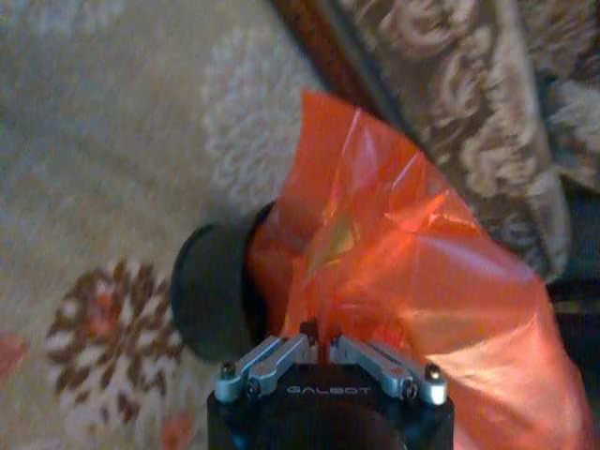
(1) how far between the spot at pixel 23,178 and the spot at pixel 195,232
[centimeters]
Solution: Measured point to point, the spot at pixel 23,178 and the spot at pixel 195,232 are 27.4 centimeters apart.
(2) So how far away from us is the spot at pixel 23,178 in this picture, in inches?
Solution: The distance from the camera to the spot at pixel 23,178 is 18.3 inches.
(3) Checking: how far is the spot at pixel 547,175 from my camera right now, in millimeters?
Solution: Along the camera's viewing axis, the spot at pixel 547,175 is 857 millimeters out.
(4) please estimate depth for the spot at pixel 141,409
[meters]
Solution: The spot at pixel 141,409 lies at roughly 0.540 meters from the camera.
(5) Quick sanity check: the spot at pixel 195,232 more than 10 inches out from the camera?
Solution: yes
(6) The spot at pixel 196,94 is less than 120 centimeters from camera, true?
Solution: yes
